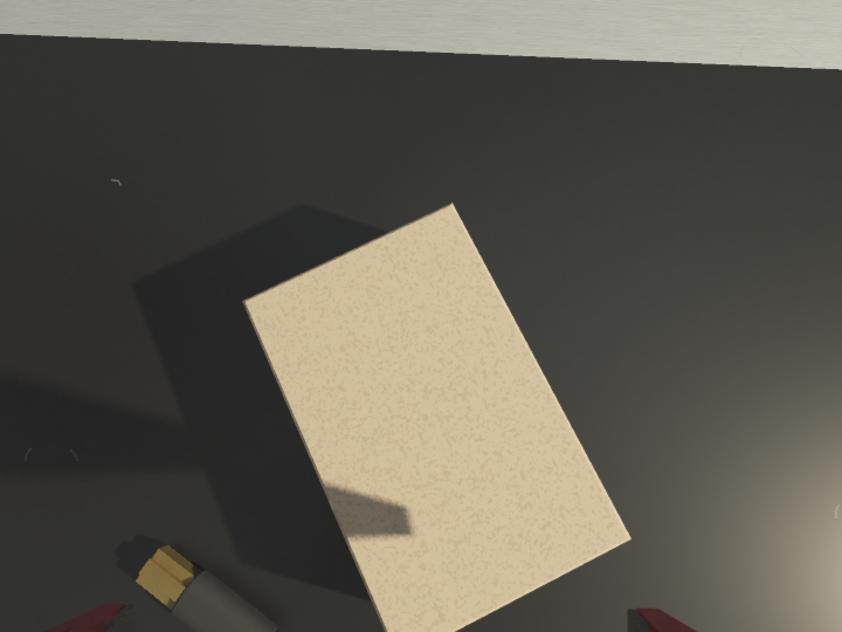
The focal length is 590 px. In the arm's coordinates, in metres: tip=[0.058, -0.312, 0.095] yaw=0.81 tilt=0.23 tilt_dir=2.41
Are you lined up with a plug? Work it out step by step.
Plug: at (199, 596)
Going straight down, the gripper lands at: (393, 577)
Error right in the image ≈ -0.061 m
Error up in the image ≈ -0.013 m
Image right, in the arm's axes = (cos(yaw), sin(yaw)) = (cos(0.81), sin(0.81)) = (0.689, 0.724)
Image up, in the arm's axes = (-sin(yaw), cos(yaw)) = (-0.724, 0.689)
Move = error right × image right + error up × image up = -0.061 × (0.689, 0.724) + (-0.013) × (-0.724, 0.689) = (-0.033, -0.053) m
Target = tip + move = (0.058, -0.312) + (-0.033, -0.053) = (0.025, -0.365) m
Length of the move = √((-0.033)² + (-0.053)²) = 0.062 m
Lined up (within 0.02 m)? 0.062 ≥ 0.02, so no
